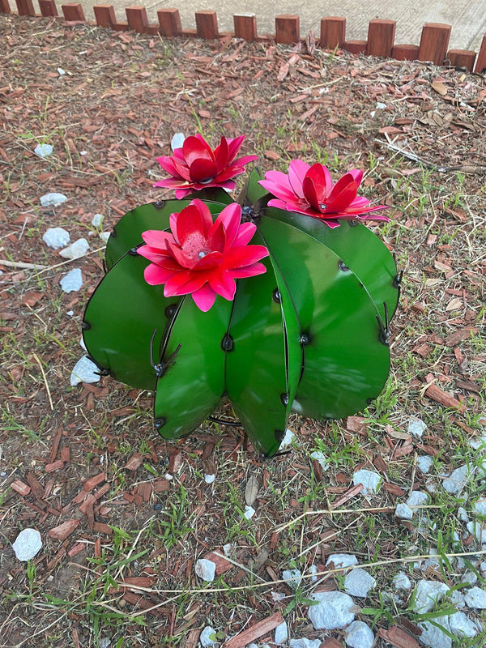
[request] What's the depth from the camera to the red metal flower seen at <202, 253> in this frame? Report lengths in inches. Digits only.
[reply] 35.7
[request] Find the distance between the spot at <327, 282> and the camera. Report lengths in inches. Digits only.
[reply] 37.3
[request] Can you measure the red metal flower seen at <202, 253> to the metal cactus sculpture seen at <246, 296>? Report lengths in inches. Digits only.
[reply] 3.0
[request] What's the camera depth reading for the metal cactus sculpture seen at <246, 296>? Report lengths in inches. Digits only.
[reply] 36.9
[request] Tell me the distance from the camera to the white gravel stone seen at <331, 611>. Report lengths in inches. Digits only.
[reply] 39.1
